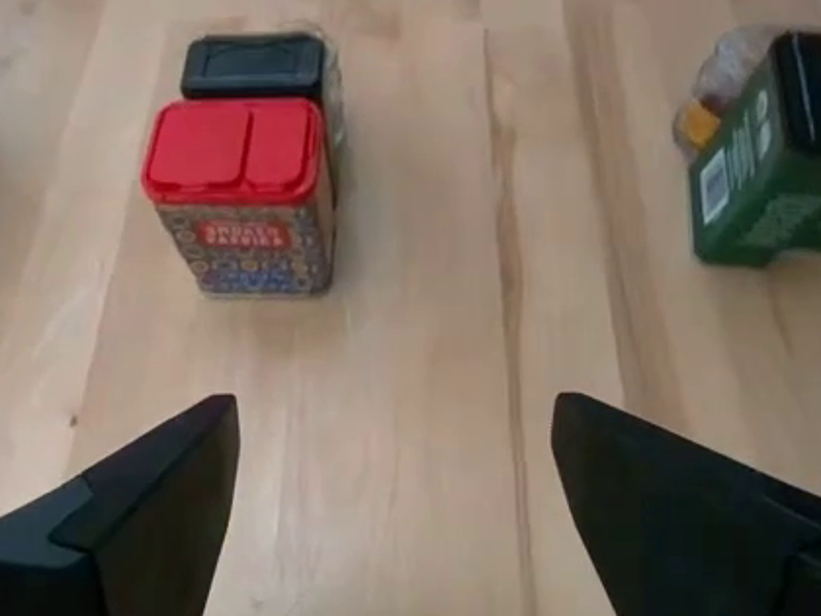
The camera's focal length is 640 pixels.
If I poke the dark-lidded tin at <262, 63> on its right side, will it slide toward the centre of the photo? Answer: No.
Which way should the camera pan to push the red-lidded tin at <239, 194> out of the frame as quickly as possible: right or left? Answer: Right.
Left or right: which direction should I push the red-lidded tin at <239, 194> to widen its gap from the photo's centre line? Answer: Left.
